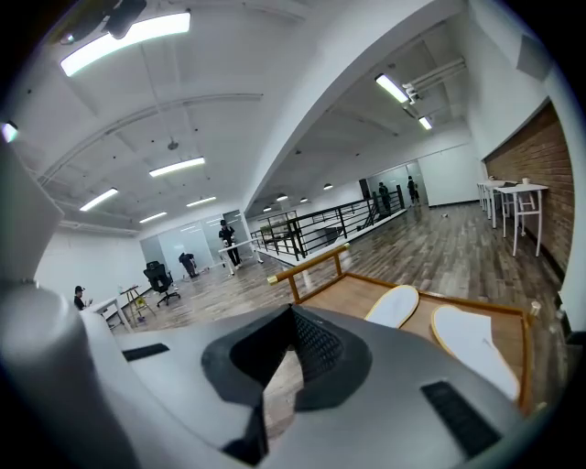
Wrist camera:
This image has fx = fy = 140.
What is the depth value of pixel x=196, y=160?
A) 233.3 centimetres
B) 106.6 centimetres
A
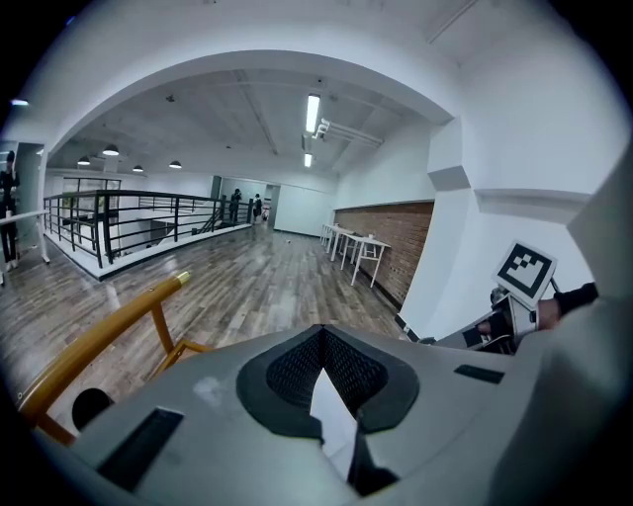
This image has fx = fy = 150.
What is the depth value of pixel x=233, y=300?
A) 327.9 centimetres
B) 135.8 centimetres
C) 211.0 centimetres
B
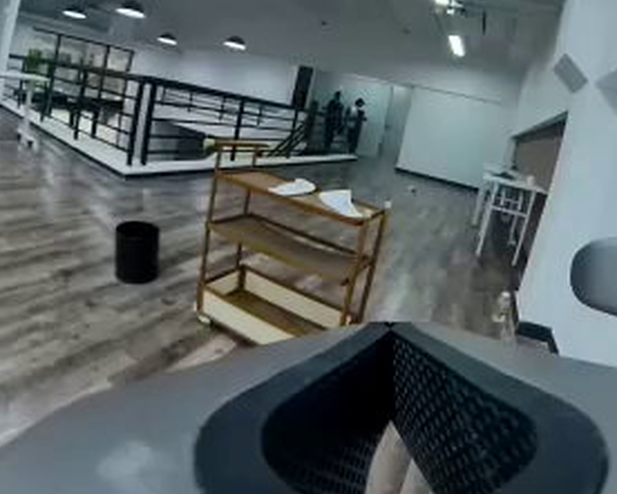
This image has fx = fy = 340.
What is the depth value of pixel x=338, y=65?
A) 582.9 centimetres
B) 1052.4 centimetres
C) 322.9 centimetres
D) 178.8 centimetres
A
